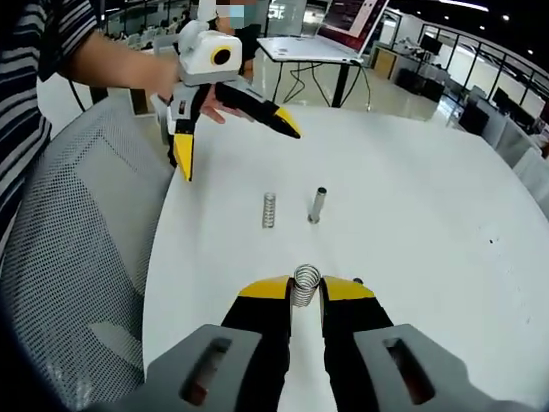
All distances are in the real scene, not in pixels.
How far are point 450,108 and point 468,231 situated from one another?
4877 mm

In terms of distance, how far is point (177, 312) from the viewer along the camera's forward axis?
196 millimetres

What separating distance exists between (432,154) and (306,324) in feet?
1.953

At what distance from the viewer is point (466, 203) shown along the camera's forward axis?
0.362m

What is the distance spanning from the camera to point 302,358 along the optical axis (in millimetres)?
174

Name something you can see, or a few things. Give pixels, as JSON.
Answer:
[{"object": "office chair", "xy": [65, 264]}]

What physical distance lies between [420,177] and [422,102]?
4.138 meters

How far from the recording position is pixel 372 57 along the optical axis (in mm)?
3684

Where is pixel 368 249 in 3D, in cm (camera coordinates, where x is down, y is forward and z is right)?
(6.2, 27.1, 12.9)

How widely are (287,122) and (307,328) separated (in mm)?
251

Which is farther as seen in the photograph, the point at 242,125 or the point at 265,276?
the point at 242,125

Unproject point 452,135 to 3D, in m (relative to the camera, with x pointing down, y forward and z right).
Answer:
(-0.298, 0.640, 0.764)

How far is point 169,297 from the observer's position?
0.206m

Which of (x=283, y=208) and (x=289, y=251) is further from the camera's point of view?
(x=283, y=208)

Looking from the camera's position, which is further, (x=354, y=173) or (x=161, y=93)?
(x=354, y=173)

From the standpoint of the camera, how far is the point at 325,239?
0.919ft

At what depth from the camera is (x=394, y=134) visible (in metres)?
0.537

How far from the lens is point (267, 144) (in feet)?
1.394
